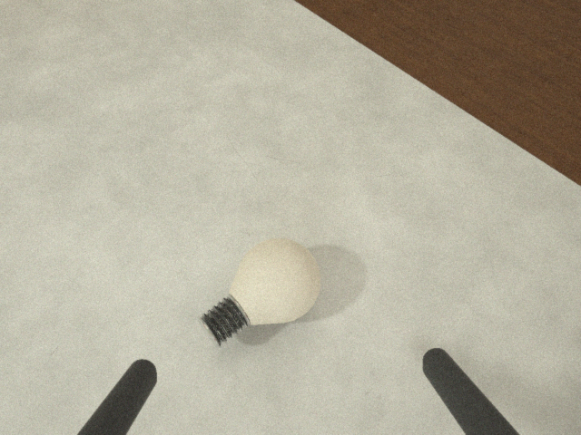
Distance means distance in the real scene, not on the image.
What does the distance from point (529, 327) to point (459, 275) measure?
0.060m

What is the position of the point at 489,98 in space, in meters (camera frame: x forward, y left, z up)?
(1.641, -0.818, 0.490)

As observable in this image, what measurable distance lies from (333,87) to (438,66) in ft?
4.984

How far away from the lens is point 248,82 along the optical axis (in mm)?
453

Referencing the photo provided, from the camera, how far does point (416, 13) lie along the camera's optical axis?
1995mm

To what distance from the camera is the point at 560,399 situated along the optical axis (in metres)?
0.273

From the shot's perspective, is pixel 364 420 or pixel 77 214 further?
pixel 77 214

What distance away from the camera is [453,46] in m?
1.842

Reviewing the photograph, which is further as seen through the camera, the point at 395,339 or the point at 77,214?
the point at 77,214

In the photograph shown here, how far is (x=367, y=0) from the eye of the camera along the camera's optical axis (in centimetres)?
204.8

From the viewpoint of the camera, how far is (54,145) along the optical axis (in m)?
0.388

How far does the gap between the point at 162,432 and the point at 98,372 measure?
61 millimetres

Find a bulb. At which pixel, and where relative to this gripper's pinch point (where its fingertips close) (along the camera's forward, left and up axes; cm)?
(265,290), offset (11.6, 1.6, 0.5)

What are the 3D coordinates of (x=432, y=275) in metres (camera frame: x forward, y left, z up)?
(0.323, -0.115, -0.047)

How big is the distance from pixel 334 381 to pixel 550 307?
0.181 meters

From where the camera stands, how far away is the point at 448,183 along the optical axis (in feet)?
1.241

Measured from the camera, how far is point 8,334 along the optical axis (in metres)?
0.284

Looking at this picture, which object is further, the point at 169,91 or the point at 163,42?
the point at 163,42
